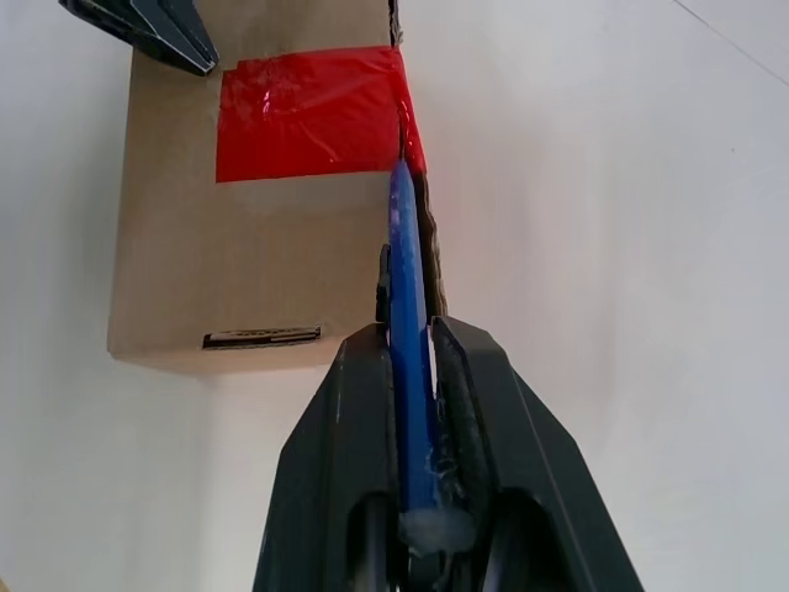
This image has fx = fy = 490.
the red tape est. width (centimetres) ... 5.9
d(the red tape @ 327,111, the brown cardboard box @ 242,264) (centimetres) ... 5.3
